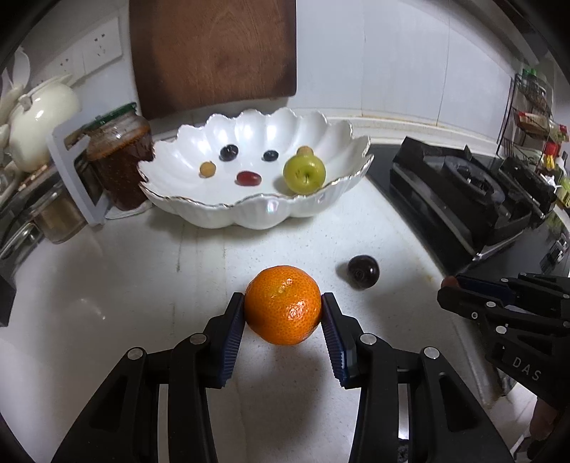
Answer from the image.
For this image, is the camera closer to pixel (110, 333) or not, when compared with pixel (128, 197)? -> yes
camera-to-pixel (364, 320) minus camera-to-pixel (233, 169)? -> around -14.7 centimetres
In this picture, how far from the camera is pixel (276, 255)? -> around 20.7 centimetres
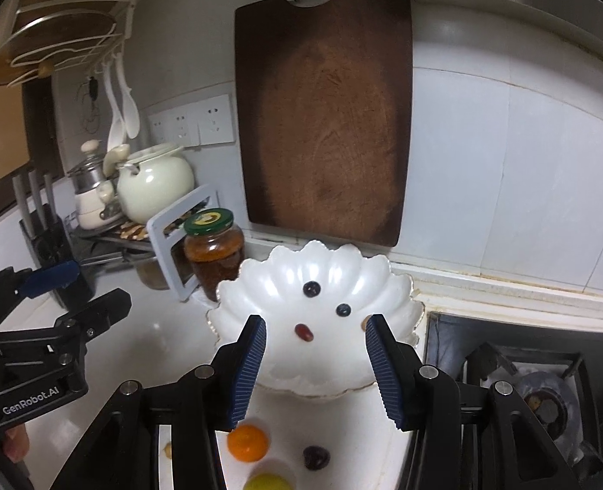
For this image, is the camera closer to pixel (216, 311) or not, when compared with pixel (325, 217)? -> yes
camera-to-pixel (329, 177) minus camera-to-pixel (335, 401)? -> around 10.2 centimetres
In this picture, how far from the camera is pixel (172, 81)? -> around 43.3 centimetres
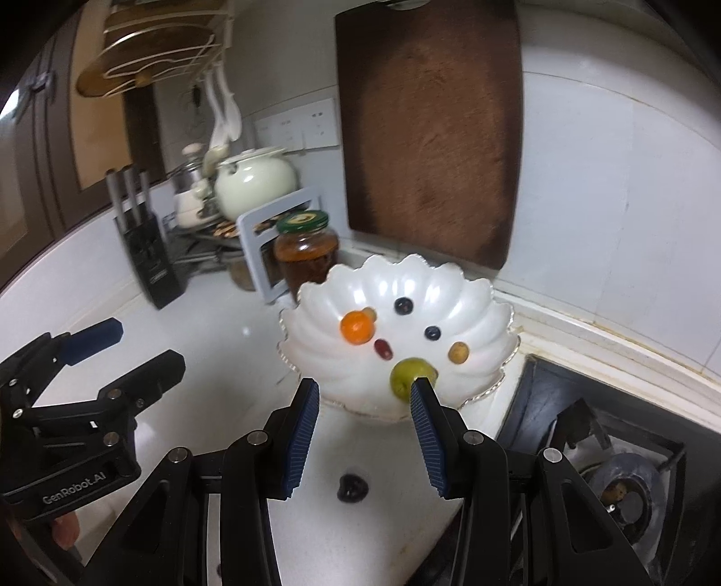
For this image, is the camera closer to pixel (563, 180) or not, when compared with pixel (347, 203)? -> yes
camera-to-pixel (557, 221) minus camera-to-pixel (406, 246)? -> around -17.9 centimetres
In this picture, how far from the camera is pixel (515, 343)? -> around 26.5 centimetres
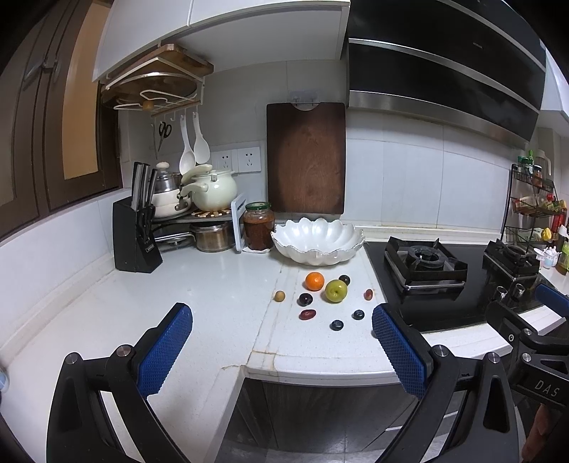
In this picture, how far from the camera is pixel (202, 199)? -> around 66.6 centimetres
